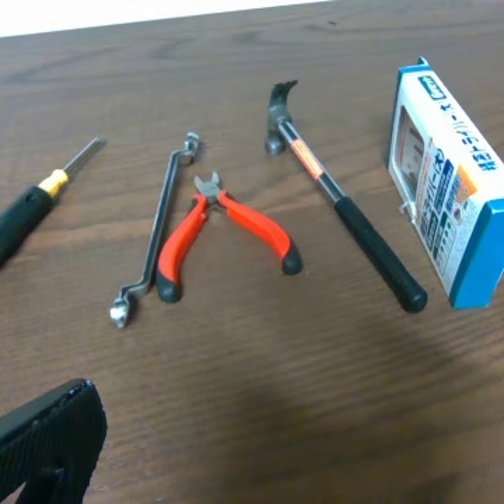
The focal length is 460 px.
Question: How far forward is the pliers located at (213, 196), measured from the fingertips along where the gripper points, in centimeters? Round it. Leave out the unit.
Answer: 22

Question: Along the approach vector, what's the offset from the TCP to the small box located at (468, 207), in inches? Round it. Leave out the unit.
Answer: 5

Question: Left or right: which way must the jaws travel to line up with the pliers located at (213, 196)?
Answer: left

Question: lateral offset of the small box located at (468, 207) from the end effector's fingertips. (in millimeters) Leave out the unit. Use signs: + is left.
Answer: -76

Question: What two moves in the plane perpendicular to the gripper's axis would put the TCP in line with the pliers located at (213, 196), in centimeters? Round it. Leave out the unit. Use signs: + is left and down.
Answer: [6, 2]

